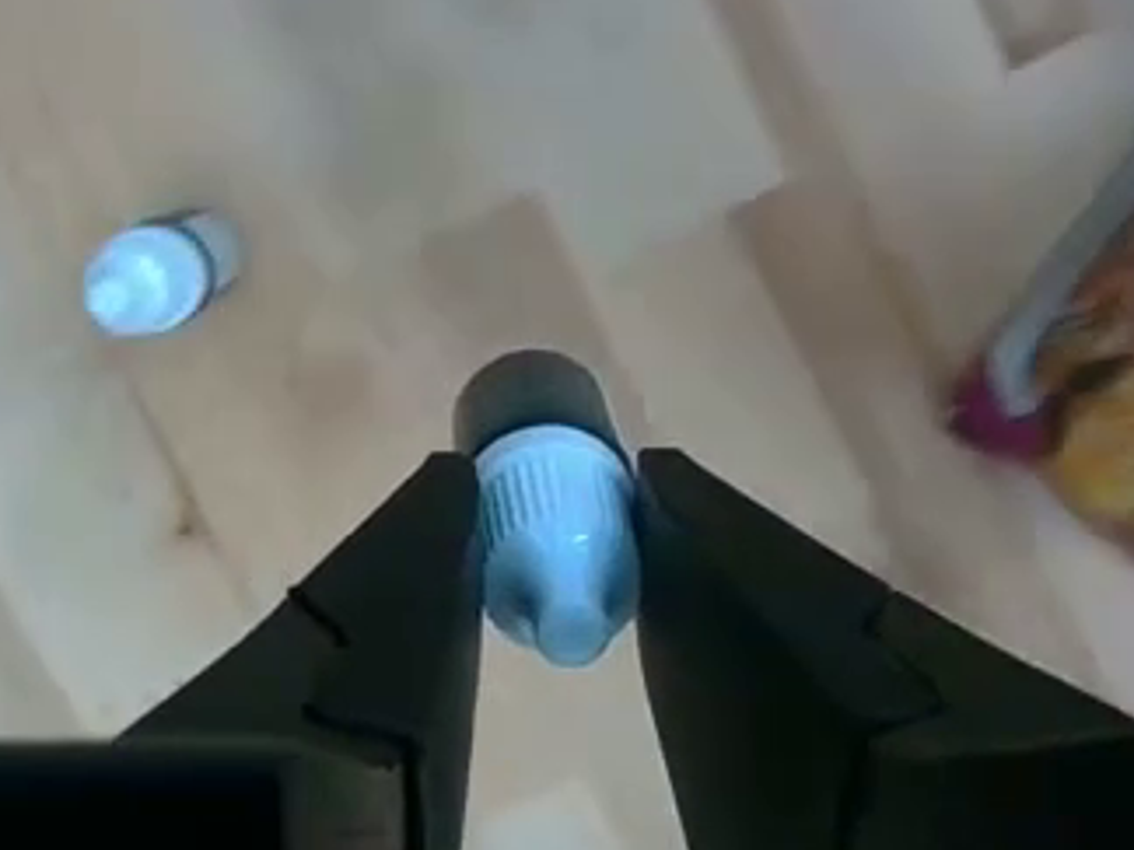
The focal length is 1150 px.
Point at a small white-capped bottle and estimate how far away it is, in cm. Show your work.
Pixel: (169, 267)
Opposite edges: (138, 225), (185, 319)
Span in the image = sqrt((185 - 138)**2 + (319 - 225)**2) = 105 px
Physical span ~ 1.7 cm
Depth = focal length * physical span / span in the image = 1150 * 1.7 / 105 = 18.6 cm
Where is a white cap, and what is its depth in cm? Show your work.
Pixel: (551, 470)
Opposite edges: (552, 427), (564, 664)
Span in the image = sqrt((564 - 552)**2 + (664 - 427)**2) = 237 px
Physical span ~ 2.1 cm
Depth = focal length * physical span / span in the image = 1150 * 2.1 / 237 = 10.2 cm
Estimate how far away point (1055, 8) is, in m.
0.206
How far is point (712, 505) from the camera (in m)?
0.092
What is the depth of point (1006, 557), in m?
0.225
